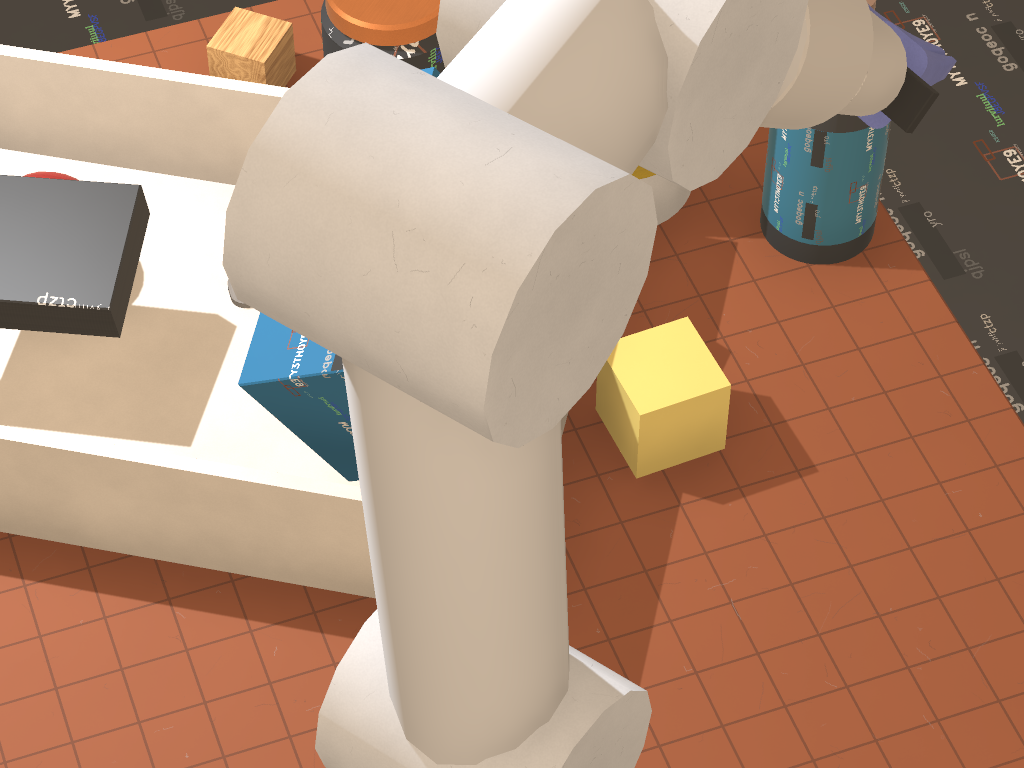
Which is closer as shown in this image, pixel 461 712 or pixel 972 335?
pixel 461 712

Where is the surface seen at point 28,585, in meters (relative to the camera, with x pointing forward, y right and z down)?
(1.267, -0.233, 0.097)

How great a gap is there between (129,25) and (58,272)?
164.4 cm

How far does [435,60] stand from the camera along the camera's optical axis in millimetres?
1406

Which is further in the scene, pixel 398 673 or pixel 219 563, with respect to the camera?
pixel 219 563

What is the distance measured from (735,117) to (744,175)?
0.532 meters

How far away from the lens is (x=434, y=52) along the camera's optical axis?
4.599 ft

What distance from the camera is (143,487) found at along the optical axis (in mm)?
1235

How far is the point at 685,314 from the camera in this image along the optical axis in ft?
4.536

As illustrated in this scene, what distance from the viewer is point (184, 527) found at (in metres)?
1.252

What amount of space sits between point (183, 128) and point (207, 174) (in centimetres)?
3.4

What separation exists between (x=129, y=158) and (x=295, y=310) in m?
0.684

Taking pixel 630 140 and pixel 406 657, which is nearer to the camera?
pixel 630 140

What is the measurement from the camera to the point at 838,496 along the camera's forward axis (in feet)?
4.276

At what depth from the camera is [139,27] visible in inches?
113.45

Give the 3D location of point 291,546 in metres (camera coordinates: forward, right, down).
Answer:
(1.245, -0.105, 0.077)

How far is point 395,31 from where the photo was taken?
1383 millimetres
